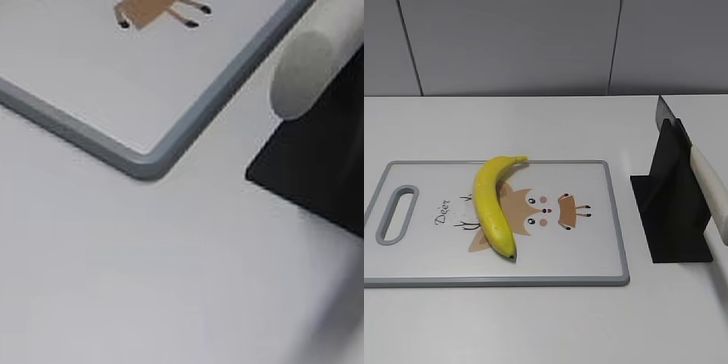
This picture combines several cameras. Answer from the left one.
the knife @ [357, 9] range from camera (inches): 11.8
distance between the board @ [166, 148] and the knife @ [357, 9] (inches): 6.2
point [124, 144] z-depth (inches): 17.0
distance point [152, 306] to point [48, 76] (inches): 5.8
